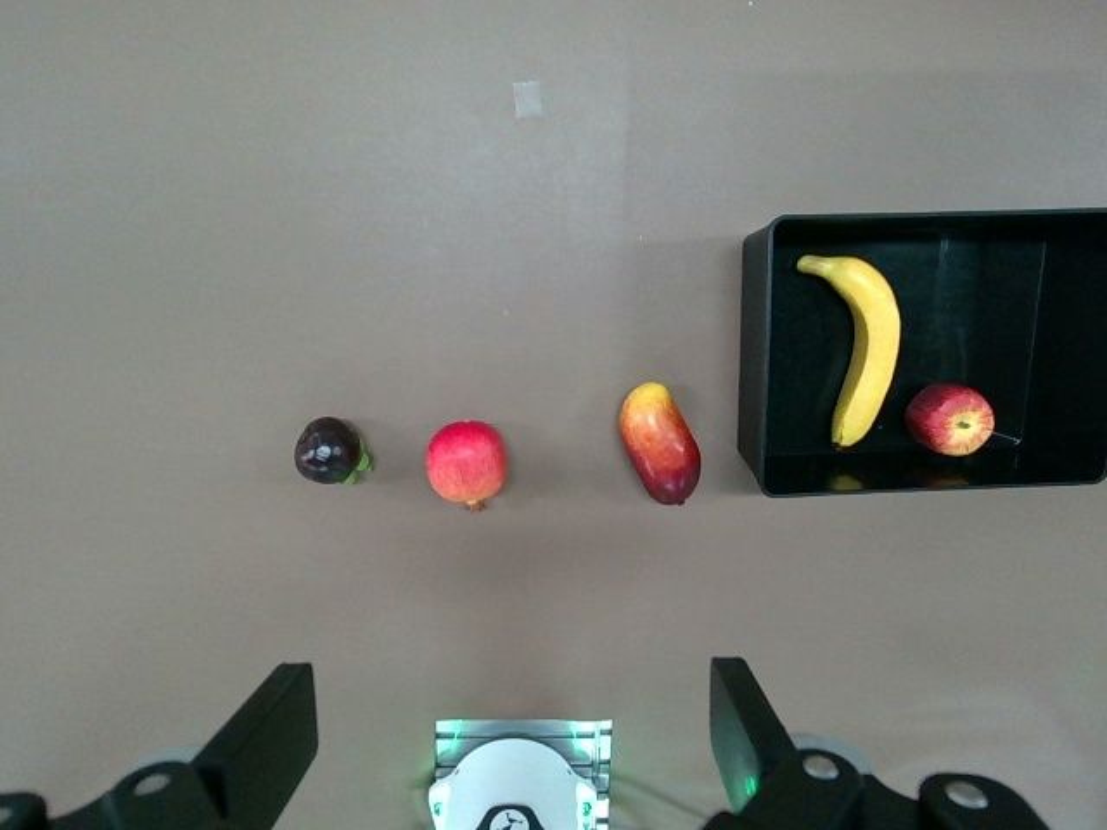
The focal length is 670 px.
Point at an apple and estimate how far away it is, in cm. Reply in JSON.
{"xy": [952, 419], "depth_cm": 61.9}
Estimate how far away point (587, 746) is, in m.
0.750
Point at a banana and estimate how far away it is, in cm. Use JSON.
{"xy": [862, 286], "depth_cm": 60.8}
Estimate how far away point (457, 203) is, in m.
0.618
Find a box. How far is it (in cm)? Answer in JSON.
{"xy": [1000, 293], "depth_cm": 65.6}
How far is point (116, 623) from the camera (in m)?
0.697
